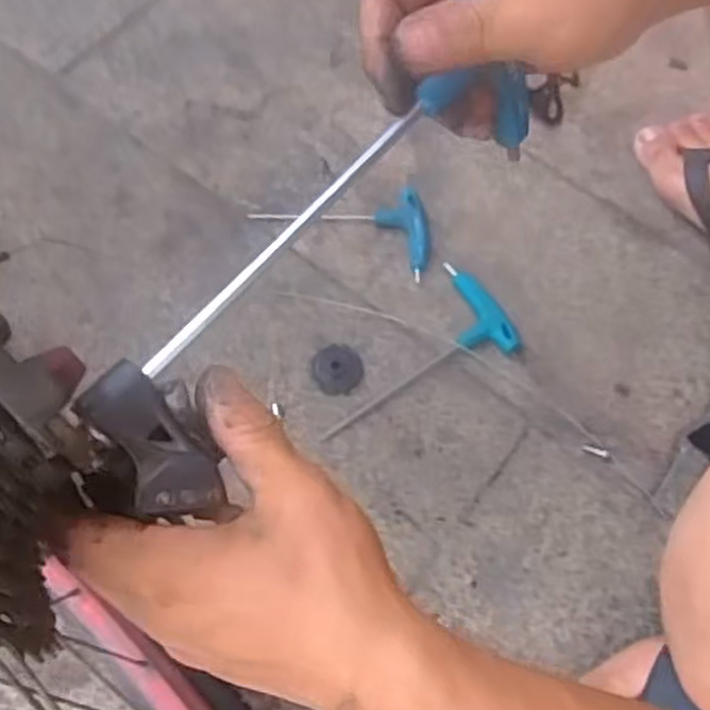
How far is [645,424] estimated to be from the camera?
637 millimetres

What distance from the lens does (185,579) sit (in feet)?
0.912

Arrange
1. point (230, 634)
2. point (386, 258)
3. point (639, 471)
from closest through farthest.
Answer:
point (230, 634), point (639, 471), point (386, 258)

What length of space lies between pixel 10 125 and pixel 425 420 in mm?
426

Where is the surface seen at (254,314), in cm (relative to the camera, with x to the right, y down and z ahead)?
(-7.8, -3.0, 66.0)

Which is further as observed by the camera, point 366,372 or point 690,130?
point 690,130

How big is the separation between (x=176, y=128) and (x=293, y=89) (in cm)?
10.6

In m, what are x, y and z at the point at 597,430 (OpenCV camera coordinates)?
(0.178, 0.057, 0.633)

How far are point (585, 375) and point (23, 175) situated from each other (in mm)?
475

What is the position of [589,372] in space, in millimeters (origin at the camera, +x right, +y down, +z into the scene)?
(177, 14, 652)

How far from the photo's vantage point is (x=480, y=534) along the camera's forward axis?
1.961 feet

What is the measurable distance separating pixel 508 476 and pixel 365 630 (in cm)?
35.5

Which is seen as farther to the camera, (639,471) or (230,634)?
(639,471)

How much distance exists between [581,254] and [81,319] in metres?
0.396

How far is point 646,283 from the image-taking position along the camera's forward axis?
2.260 feet

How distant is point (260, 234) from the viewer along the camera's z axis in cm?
67.9

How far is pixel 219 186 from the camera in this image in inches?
27.62

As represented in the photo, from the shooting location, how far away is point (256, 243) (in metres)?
0.679

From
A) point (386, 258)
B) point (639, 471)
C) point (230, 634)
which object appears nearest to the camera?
point (230, 634)

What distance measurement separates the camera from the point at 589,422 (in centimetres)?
63.5

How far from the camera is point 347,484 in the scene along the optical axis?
0.607 m

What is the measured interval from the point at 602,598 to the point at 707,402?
17.3 cm
